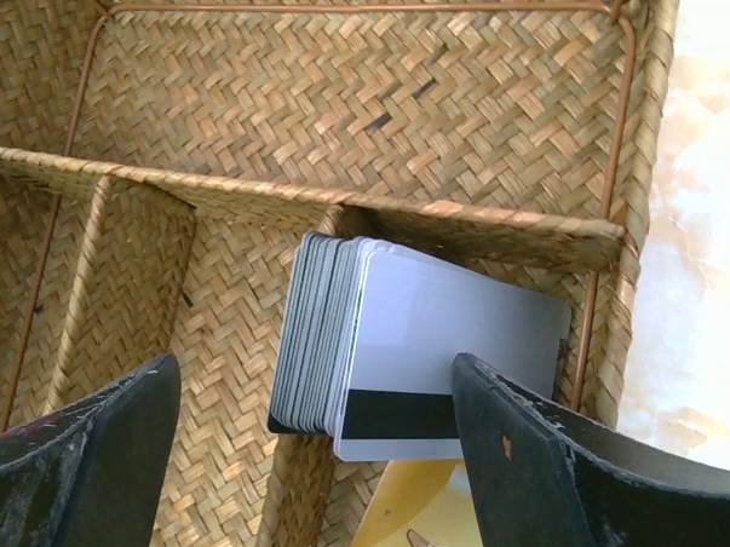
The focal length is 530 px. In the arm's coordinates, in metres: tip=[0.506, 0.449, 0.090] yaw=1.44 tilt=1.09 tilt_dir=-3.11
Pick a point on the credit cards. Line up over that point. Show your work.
Credit cards: at (423, 351)
Spot straight below the gripper: (315, 366)
Offset right in the image ≈ 0.030 m
Offset up in the image ≈ 0.004 m
Image right, in the arm's axes = (cos(yaw), sin(yaw)) = (cos(1.44), sin(1.44)) = (0.130, 0.991)
Image up, in the arm's axes = (-sin(yaw), cos(yaw)) = (-0.991, 0.130)
Move = offset right · image right + offset up · image up = 0.030 · (0.130, 0.991) + 0.004 · (-0.991, 0.130) = (0.000, 0.030) m
Goal = tip + move = (0.506, 0.449) + (0.000, 0.030) = (0.506, 0.479) m
Distance to move = √(0.000² + 0.030²) = 0.030 m
Lined up before the move (within 0.02 m)? 0.030 ≥ 0.02, so no
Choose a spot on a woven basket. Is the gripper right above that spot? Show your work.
Woven basket: at (350, 109)
Spot straight below the gripper: (315, 366)
Offset right in the image ≈ -0.004 m
Offset up in the image ≈ 0.111 m
Image right, in the arm's axes = (cos(yaw), sin(yaw)) = (cos(1.44), sin(1.44)) = (0.130, 0.991)
Image up, in the arm's axes = (-sin(yaw), cos(yaw)) = (-0.991, 0.130)
Move = offset right · image right + offset up · image up = -0.004 · (0.130, 0.991) + 0.111 · (-0.991, 0.130) = (-0.111, 0.010) m
Goal = tip + move = (0.506, 0.449) + (-0.111, 0.010) = (0.395, 0.459) m
Distance to move = √((-0.111)² + 0.010²) = 0.111 m
Lined up (within 0.02 m)? 0.111 ≥ 0.02, so no
